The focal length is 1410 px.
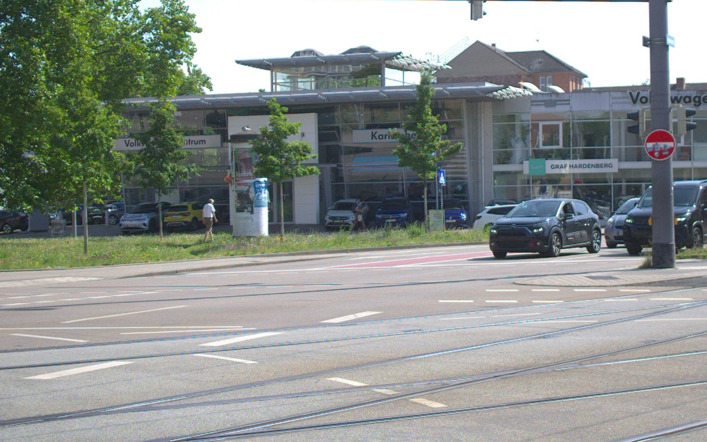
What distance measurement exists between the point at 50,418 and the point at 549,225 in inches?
1012

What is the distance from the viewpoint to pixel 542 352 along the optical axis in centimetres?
1407

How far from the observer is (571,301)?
2068 cm

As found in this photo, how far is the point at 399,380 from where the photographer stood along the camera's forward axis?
12038 mm

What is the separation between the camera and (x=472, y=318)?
18.1 metres

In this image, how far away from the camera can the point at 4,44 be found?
168 ft

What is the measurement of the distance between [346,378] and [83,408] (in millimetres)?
2524

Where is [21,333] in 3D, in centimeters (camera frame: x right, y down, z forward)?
(-395, 133, 1673)

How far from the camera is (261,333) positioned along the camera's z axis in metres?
16.5

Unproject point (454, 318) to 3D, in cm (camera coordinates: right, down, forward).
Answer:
(129, 125, 1814)

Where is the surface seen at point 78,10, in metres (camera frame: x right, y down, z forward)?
(-10.03, -7.60, 51.25)

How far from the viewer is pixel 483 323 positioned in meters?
17.4

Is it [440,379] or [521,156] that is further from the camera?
[521,156]

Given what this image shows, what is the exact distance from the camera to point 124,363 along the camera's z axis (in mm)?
13735

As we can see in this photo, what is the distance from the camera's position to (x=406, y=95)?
249 ft

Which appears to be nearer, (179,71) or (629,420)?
(629,420)

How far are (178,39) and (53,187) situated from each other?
25.4 ft

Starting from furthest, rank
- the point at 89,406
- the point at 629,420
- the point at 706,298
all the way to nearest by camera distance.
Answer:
the point at 706,298 → the point at 89,406 → the point at 629,420

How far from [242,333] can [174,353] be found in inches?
82.4

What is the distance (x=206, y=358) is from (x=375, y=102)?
64.1 metres

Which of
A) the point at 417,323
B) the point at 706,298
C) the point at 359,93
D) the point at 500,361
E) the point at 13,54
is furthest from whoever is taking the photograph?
the point at 359,93

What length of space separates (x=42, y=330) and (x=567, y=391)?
26.4 feet

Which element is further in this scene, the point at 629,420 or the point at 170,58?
the point at 170,58
